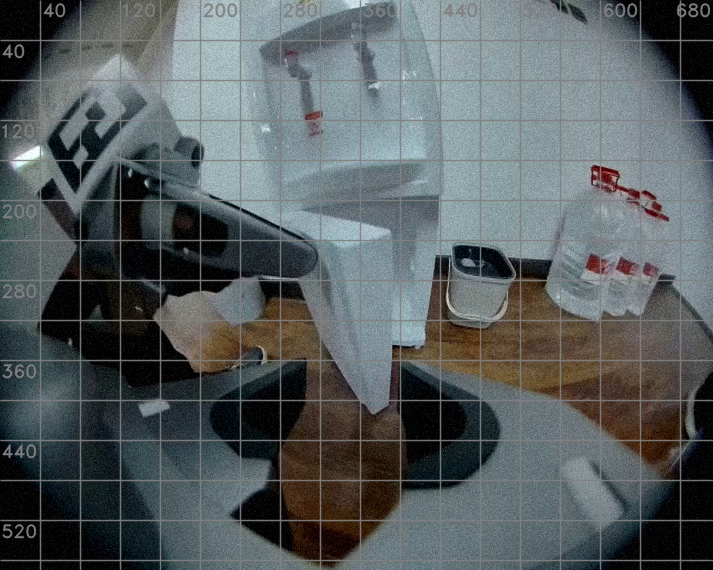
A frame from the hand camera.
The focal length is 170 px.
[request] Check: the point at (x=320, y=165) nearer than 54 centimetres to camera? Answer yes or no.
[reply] yes
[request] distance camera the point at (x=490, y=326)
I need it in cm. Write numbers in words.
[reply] forty-one centimetres
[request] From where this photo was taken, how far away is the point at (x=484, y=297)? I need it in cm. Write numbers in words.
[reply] thirty-eight centimetres
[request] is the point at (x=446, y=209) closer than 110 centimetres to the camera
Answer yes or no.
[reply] yes
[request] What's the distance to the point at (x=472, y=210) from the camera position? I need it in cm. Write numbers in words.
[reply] fifty-two centimetres
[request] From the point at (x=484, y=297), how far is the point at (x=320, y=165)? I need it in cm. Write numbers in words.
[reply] forty-nine centimetres
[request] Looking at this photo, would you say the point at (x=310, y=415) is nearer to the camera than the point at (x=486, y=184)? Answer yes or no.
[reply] yes
